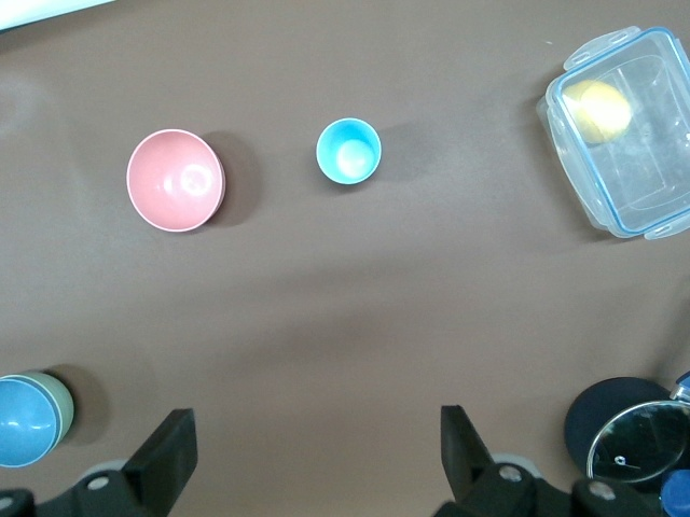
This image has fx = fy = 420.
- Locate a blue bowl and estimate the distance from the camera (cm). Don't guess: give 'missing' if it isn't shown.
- (22, 422), 64.5 centimetres
